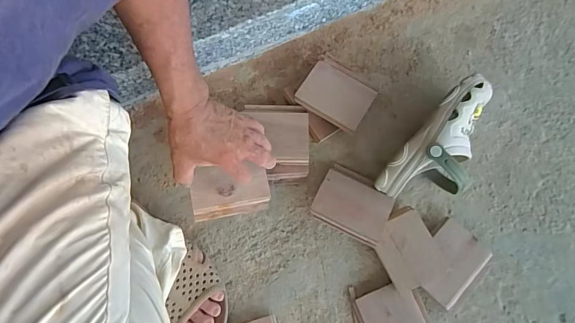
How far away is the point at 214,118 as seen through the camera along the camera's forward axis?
47.9cm

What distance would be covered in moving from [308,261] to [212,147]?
0.24 metres

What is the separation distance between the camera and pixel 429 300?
0.56 meters

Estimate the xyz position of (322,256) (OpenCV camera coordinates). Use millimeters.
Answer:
(54, 149, 580)

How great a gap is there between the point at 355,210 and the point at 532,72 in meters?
0.44

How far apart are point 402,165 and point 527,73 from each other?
35.1 cm

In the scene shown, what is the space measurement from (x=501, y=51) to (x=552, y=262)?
383mm

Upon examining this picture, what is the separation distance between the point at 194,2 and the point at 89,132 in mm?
310

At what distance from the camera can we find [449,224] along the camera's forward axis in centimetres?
58.2

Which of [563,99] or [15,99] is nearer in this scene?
[15,99]

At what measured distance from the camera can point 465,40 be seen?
699 mm

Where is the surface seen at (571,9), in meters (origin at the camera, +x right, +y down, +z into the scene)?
(0.557, -0.298, 0.724)

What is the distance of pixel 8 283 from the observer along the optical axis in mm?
207

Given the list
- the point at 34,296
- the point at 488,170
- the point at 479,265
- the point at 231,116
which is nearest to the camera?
the point at 34,296

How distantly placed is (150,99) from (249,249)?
1.023ft

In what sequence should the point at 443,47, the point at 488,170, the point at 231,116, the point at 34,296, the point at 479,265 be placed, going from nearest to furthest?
the point at 34,296
the point at 231,116
the point at 479,265
the point at 488,170
the point at 443,47

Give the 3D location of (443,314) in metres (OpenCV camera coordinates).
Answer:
(0.234, 0.230, 0.556)

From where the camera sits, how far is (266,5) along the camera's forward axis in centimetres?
56.8

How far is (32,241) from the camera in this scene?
0.754 ft

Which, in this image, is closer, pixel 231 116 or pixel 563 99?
pixel 231 116

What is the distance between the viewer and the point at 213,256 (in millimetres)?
575

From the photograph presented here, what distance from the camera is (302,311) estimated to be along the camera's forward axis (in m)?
0.56

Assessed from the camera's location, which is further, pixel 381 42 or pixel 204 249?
pixel 381 42
